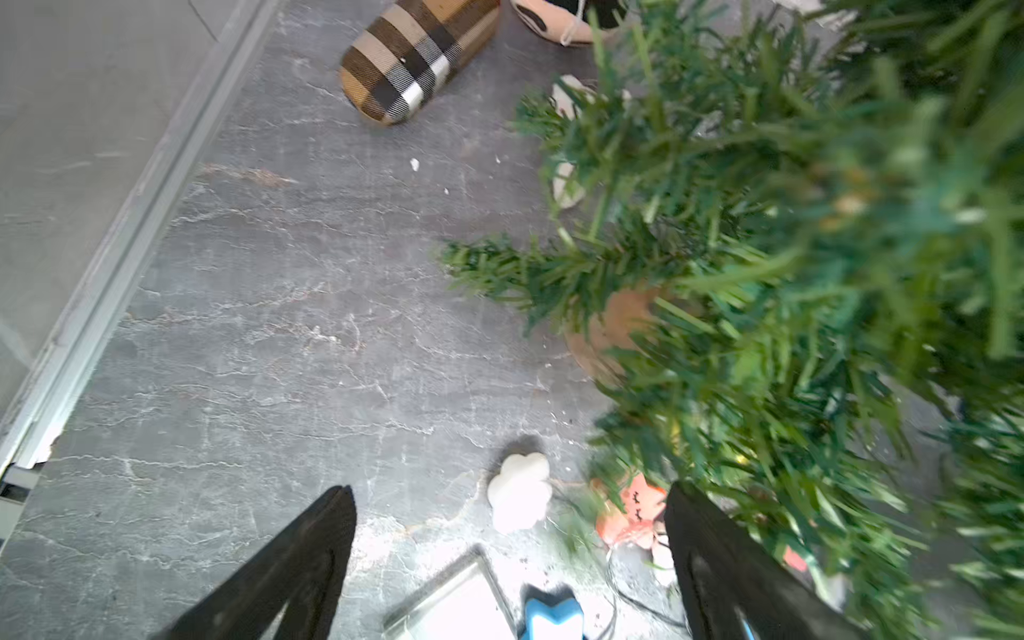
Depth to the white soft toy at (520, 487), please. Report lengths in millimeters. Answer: 264 mm
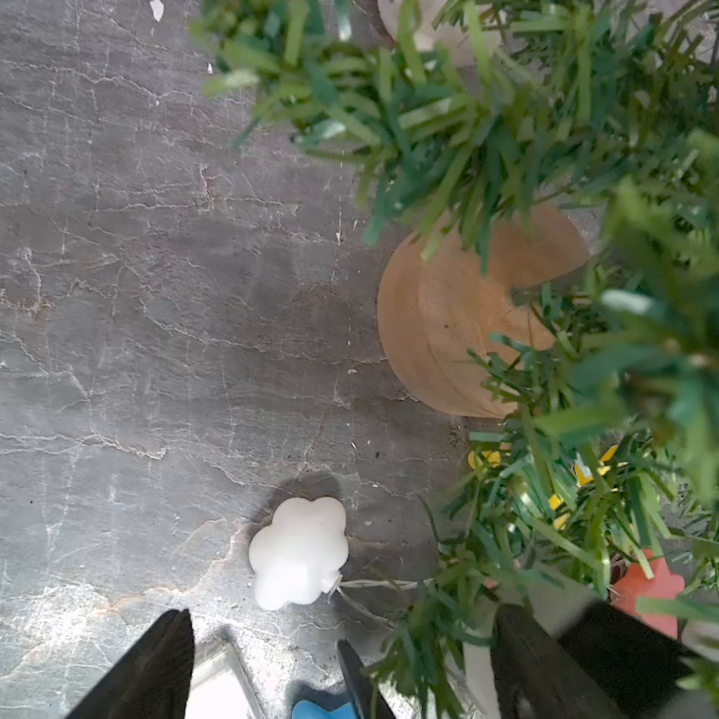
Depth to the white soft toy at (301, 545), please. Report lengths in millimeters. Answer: 213 mm
